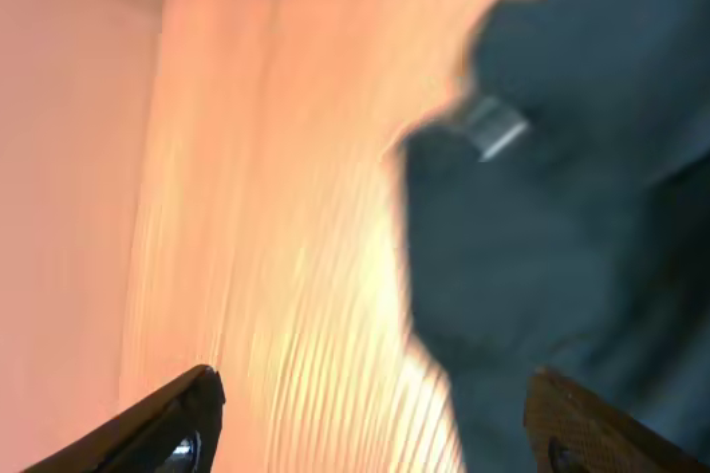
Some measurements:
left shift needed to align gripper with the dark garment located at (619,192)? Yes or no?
no

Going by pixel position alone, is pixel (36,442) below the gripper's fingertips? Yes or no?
yes

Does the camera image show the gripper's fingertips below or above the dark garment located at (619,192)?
below

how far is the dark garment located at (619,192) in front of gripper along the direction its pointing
~17.4 centimeters

